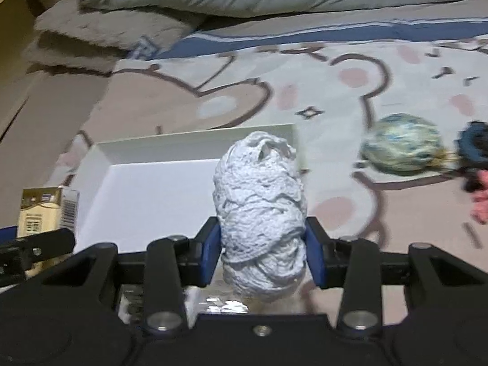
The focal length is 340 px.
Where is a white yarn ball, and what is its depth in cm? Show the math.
Position in the image: (258, 203)
Edges: (219, 221), (306, 210)
Apparent span = sqrt((306 - 219)^2 + (221 - 210)^2) = 88 px
Physical span: about 3.6 cm
Distance from the camera = focal length * physical span / apparent span = 340 * 3.6 / 88 = 13.9 cm
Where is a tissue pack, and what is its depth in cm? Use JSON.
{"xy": [42, 203], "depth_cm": 21.7}
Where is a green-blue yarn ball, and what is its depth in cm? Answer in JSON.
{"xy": [401, 151], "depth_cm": 34.9}
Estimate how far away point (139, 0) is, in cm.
67.2
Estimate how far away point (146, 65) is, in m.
0.611
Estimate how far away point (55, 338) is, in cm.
4.3
